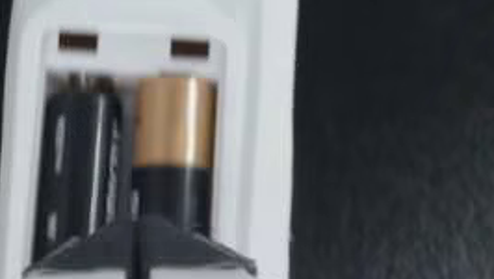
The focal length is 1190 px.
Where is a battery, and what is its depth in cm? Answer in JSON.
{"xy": [82, 114], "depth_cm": 20.6}
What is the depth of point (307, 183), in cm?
22.5
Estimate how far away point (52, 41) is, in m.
0.21
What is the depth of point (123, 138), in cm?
21.0
